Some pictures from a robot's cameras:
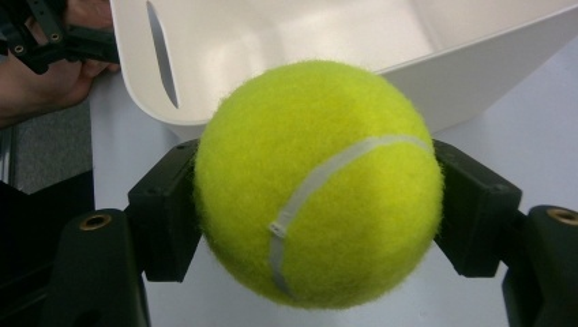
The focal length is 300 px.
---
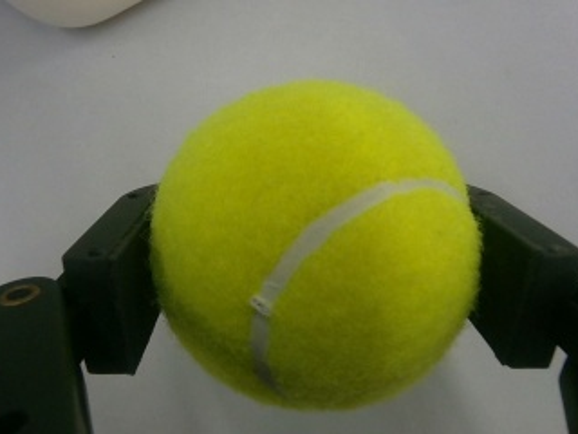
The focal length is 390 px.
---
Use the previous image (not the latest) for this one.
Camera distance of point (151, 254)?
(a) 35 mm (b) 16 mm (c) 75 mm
(c)
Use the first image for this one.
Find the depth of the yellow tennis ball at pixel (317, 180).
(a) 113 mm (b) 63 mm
(b)
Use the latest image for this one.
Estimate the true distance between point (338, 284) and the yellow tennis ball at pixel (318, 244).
7 mm
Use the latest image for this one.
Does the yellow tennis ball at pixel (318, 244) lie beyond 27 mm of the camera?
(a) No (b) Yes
(b)
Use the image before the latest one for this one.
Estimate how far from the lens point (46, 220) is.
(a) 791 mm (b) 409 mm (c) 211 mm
(b)
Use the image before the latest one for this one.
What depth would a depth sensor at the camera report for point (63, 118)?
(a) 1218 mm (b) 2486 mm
(a)
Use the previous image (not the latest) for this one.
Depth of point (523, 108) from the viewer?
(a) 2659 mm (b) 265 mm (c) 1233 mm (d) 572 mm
(b)
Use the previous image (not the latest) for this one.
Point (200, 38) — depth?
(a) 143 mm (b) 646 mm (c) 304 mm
(c)
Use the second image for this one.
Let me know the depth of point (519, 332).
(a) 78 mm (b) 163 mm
(a)
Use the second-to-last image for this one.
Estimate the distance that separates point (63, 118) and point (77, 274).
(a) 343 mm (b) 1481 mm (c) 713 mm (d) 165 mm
(b)
